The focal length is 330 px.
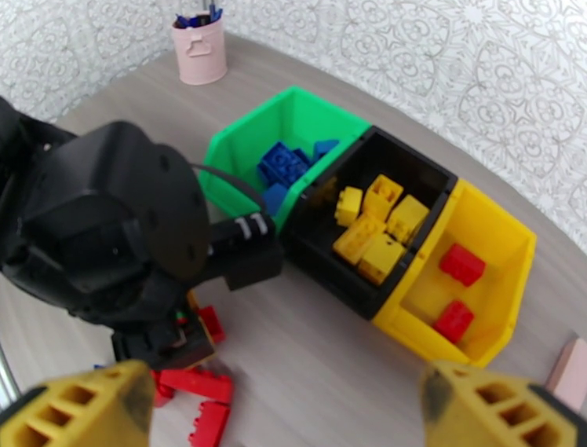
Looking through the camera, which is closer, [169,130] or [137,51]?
[169,130]

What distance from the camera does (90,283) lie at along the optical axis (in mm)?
117

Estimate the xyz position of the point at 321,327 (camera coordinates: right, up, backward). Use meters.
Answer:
(0.028, -0.103, -0.316)

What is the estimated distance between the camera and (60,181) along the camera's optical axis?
0.097m

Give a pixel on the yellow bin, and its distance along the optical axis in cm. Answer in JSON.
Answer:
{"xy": [497, 239], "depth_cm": 32.8}

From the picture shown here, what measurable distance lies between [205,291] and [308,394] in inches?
5.87

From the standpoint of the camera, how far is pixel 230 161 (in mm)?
382

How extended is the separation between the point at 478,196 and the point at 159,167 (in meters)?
0.325

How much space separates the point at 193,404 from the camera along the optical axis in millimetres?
264

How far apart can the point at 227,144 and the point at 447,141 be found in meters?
0.351

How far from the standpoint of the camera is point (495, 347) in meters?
0.236

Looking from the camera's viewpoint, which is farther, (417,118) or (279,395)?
(417,118)

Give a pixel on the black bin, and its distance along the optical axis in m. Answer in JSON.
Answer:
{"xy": [406, 164], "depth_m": 0.358}

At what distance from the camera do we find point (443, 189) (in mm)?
320

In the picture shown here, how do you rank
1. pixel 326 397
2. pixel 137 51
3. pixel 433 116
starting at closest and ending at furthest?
pixel 326 397 → pixel 433 116 → pixel 137 51

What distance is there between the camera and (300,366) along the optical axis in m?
0.293

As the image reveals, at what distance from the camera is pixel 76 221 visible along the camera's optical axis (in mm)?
96

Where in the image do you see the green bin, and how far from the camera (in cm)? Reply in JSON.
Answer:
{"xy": [297, 114], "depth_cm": 42.8}

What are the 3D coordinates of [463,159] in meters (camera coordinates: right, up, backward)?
(0.269, 0.100, -0.460)

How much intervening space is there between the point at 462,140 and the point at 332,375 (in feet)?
1.419
